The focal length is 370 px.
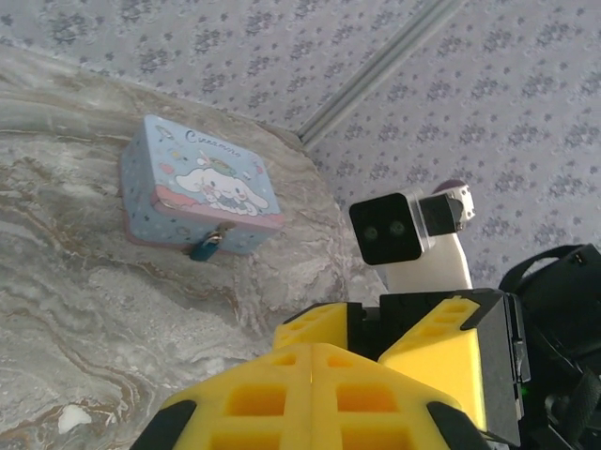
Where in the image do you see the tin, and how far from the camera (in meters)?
[203, 183], 0.408 meters

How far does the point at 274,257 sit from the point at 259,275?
0.05 meters

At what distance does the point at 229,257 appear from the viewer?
481 millimetres

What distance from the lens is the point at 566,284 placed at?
0.22 meters

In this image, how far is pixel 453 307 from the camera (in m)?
0.16

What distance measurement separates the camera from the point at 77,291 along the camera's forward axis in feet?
1.06

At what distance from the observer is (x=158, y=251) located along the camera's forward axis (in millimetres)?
408

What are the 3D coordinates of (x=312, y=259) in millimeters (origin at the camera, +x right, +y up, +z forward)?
(12, -56, 615)

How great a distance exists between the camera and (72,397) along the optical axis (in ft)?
0.91

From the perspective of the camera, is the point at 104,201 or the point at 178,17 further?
the point at 178,17

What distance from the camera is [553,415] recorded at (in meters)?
0.24

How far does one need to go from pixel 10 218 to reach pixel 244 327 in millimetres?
253

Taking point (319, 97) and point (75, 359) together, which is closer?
point (75, 359)

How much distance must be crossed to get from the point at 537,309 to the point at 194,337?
0.31m

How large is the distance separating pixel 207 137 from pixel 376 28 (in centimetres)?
46.5

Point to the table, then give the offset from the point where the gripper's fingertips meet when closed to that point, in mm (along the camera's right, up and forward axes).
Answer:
(75, 281), offset (-207, -15, 233)

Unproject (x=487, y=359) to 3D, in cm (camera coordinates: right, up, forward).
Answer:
(6.8, -5.0, 13.6)

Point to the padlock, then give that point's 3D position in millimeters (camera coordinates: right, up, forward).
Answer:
(204, 247), at (-117, -25, 427)

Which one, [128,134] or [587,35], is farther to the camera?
[587,35]

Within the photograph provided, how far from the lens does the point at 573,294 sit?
213mm
